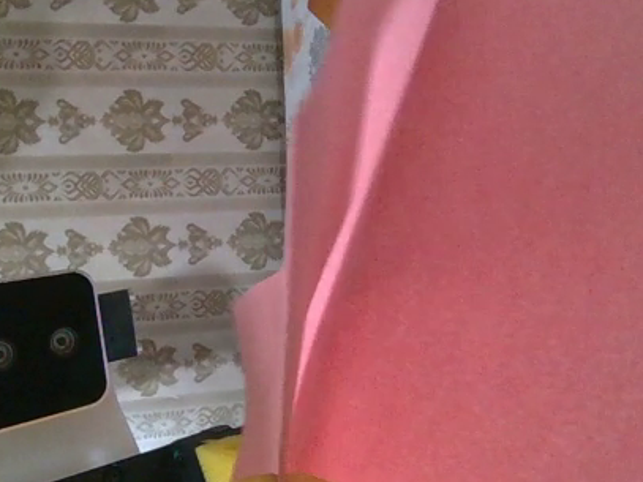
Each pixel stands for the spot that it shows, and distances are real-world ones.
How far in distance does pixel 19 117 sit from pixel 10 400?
55.6 centimetres

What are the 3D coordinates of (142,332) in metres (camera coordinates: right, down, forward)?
(-0.206, 0.106, 0.695)

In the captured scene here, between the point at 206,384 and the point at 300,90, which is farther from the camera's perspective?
the point at 206,384

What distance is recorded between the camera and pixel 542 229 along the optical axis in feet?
0.626

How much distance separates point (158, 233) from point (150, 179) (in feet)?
0.201

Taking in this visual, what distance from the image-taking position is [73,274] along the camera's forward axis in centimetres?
18.4

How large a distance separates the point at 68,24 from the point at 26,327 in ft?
1.892

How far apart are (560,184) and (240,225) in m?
0.555

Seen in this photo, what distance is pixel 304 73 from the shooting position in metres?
0.598

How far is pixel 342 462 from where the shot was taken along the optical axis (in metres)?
0.121

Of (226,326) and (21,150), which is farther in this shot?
(226,326)

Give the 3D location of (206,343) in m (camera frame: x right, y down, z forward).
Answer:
(-0.137, 0.122, 0.718)

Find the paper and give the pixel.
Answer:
[552,207]

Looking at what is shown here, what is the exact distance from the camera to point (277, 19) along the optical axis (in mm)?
729

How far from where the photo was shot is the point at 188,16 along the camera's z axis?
2.282 ft

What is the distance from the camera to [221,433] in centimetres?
18.3

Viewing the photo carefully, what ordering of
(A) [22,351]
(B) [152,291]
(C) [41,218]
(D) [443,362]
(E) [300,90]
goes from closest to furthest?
(D) [443,362] → (A) [22,351] → (E) [300,90] → (C) [41,218] → (B) [152,291]

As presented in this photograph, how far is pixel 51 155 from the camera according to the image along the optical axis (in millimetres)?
655
